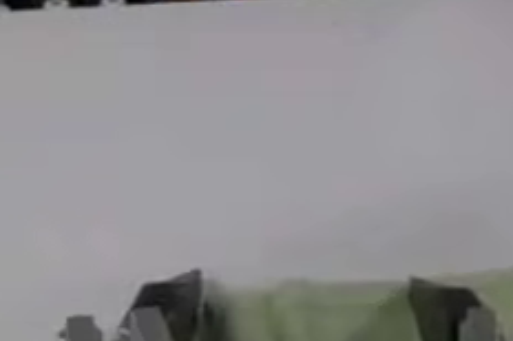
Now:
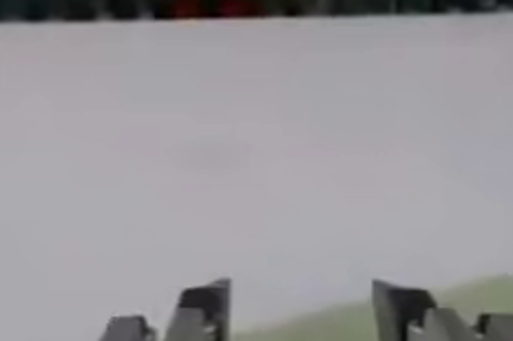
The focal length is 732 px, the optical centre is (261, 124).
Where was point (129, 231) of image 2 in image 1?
out of view
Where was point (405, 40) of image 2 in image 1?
out of view
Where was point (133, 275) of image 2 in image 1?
out of view
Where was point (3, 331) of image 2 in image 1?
out of view
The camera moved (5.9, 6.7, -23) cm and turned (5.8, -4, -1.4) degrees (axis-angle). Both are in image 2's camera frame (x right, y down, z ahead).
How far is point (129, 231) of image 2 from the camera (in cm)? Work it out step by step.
In image 1: out of view, so can't triangulate
Depth by eye ~ 37.3 cm
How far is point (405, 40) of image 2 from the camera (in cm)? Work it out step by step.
In image 1: out of view, so can't triangulate
Depth by eye ~ 61.9 cm
